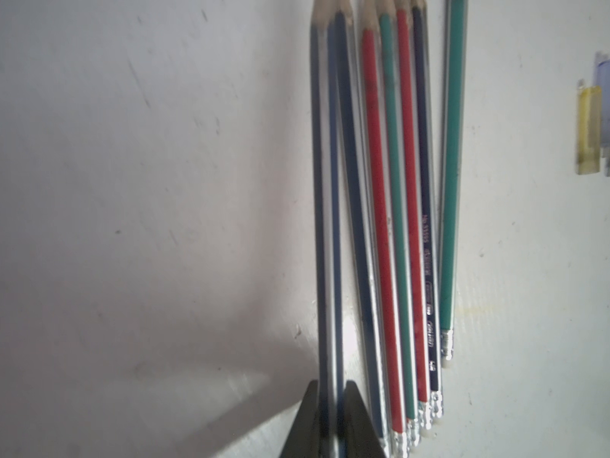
Operator: Any idea how far pixel (390, 365) is from pixel (538, 157) in cm?
Robot: 14
Operator: Please tell me the depth of pixel (504, 217) as seen from the camera. Report lengths in cm.
Robot: 14
Operator: What's the distance to pixel (439, 278) from the camera position in cm?
Robot: 12
Operator: Pixel (390, 365) vs pixel (174, 316): is the first one farther from the camera? (Y/N)
Robot: Y
